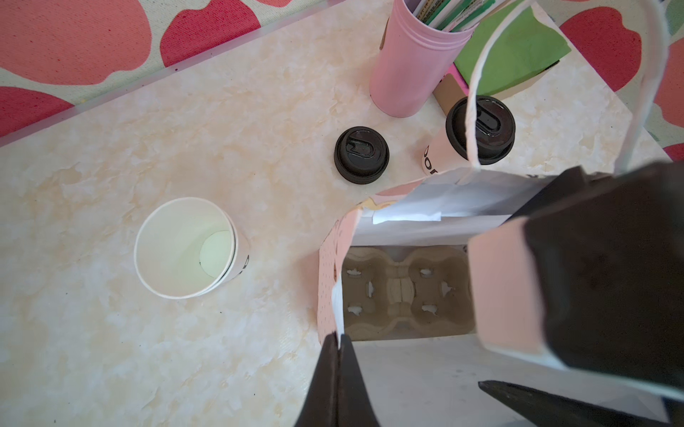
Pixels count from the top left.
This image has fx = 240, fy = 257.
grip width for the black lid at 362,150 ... 8.6 centimeters.
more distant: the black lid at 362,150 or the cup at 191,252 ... The black lid.
